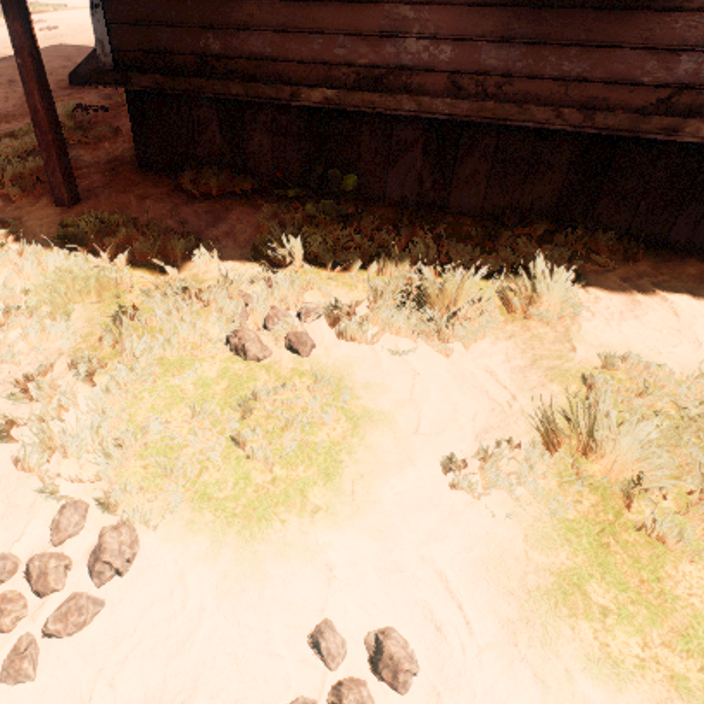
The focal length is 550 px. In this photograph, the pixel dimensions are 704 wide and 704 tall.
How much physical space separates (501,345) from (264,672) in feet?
7.75

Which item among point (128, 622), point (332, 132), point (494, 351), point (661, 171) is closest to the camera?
point (128, 622)

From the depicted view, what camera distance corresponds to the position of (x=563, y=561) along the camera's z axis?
235 centimetres

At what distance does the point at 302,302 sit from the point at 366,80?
210 cm

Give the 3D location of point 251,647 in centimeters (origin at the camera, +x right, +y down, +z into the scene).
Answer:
(-37, 107, 192)

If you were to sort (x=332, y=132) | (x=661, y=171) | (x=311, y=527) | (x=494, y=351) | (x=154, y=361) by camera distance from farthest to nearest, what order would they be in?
(x=332, y=132), (x=661, y=171), (x=494, y=351), (x=154, y=361), (x=311, y=527)

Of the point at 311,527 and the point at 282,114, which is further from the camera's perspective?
the point at 282,114

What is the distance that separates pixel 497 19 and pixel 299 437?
3368 mm

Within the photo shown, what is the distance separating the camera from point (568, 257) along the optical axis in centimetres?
456

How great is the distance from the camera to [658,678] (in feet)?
6.61

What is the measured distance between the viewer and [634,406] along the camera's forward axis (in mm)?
3106

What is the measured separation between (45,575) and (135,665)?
1.70 feet

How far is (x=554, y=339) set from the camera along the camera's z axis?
3.65 m

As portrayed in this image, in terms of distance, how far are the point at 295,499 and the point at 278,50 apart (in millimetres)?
3920

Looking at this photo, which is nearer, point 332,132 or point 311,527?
point 311,527

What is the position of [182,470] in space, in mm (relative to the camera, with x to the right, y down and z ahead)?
(-826, 572, 2550)

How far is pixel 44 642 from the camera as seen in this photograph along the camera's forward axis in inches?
73.2

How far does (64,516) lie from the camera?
220 centimetres

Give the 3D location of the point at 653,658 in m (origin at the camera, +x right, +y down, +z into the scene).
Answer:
(1.05, 1.10, 2.08)

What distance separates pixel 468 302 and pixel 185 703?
2.64m

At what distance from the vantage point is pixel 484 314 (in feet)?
12.4

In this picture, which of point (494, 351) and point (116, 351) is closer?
point (116, 351)

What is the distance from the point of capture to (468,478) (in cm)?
258
